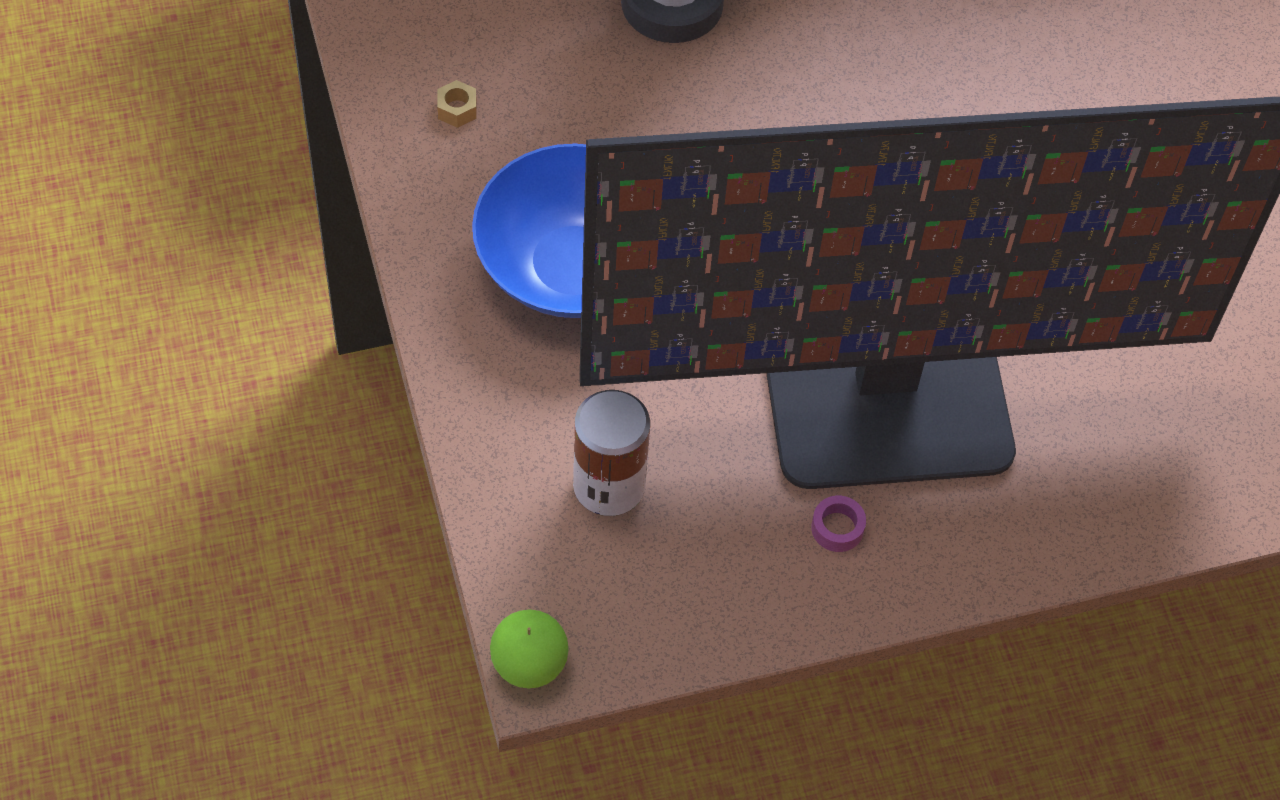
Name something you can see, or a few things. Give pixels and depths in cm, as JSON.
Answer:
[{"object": "monitor", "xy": [916, 264], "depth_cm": 202.1}]

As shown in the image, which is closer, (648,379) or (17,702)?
(648,379)

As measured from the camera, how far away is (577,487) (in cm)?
214.8

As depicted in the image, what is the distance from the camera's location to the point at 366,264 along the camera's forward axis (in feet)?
10.018

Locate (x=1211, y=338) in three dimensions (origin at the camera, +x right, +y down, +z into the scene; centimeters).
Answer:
(52.4, -5.6, 218.3)

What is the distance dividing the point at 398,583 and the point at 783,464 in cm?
98.7

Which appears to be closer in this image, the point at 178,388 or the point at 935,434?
the point at 935,434

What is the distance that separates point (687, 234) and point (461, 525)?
38.1 cm

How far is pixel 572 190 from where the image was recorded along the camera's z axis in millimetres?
2319

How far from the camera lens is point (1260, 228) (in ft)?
6.659

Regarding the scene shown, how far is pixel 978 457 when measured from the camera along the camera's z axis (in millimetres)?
2197

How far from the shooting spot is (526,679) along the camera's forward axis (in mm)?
2035

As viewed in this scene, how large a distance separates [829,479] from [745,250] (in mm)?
296

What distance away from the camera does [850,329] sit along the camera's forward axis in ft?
6.895

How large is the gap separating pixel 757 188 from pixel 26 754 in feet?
4.765

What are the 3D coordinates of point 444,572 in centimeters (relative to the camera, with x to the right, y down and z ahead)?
(-25.1, 22.2, 306.1)

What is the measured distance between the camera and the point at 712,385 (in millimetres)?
2237

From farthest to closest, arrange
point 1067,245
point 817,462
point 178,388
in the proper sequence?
point 178,388 > point 817,462 > point 1067,245
